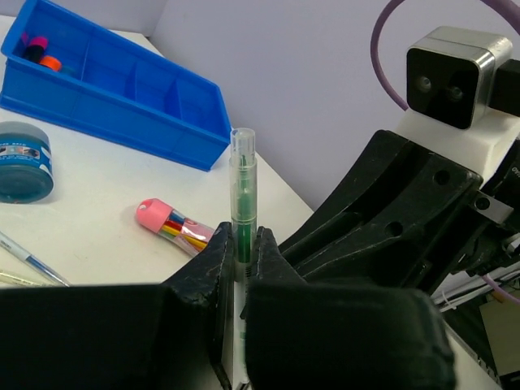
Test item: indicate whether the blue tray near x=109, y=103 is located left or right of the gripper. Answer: left
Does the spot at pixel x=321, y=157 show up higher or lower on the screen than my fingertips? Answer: higher
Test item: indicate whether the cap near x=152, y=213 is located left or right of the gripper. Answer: left
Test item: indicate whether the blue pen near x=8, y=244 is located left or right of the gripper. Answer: left
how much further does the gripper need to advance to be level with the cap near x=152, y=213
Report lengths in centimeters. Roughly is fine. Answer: 18
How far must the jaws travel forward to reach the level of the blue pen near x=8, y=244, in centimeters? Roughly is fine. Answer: 9
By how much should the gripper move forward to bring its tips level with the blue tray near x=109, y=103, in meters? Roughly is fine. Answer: 0.32
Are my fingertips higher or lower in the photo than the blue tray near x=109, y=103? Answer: lower
